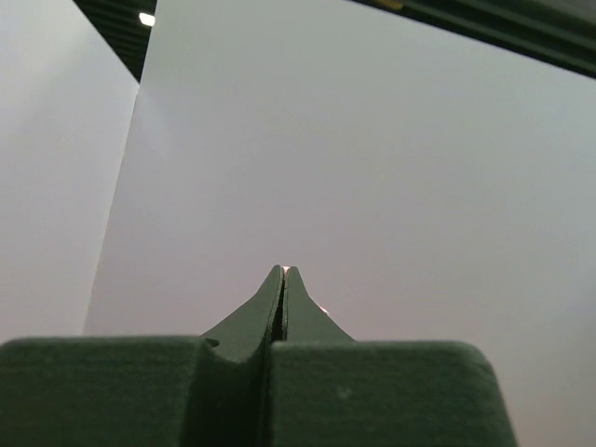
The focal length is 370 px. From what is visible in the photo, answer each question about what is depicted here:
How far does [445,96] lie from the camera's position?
2.225 feet

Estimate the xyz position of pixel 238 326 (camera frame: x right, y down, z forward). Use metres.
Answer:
(-0.015, 0.023, 0.086)

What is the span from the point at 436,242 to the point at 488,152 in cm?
20.0

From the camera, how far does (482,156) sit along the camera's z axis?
70.2 centimetres

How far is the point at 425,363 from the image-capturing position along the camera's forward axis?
0.104 feet

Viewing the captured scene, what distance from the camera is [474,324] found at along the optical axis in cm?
75.5

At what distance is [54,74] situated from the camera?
459 millimetres

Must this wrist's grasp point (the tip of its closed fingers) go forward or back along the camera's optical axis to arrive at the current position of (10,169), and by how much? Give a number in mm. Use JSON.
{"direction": "forward", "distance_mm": 278}

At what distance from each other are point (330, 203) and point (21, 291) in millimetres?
500

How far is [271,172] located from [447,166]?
13.32 inches

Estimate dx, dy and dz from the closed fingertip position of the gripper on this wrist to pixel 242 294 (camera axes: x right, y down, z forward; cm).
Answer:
(-10.7, 11.2, 56.7)

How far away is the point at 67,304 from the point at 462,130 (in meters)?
0.774

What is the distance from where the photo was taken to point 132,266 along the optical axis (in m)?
0.695

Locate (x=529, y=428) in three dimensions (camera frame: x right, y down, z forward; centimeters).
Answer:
(50.7, 44.5, 79.8)

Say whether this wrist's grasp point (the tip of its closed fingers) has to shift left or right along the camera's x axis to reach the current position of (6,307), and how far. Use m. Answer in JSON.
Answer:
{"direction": "left", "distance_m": 0.370}

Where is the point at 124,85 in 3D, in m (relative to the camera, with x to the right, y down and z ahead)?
(-0.304, -0.246, 0.624)

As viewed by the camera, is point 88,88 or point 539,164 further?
point 539,164

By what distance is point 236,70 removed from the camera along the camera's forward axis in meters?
0.651

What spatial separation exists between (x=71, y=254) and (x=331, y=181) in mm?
465

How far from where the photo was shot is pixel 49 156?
1.596ft

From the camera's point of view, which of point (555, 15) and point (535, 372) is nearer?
point (535, 372)

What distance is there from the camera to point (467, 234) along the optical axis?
72.4 cm

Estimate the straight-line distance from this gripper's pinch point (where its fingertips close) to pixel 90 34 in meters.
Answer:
0.543

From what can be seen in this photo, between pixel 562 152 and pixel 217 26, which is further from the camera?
pixel 562 152

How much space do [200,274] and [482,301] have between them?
576mm

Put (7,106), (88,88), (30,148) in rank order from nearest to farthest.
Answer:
(7,106) → (30,148) → (88,88)

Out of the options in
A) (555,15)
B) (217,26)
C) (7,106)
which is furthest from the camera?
(555,15)
